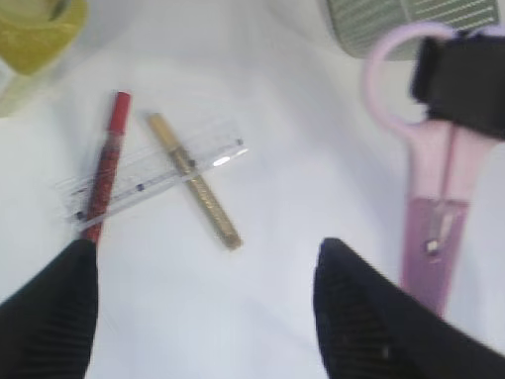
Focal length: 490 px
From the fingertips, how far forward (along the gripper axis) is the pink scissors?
13.2 cm
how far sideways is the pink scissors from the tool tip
right 12.5 cm
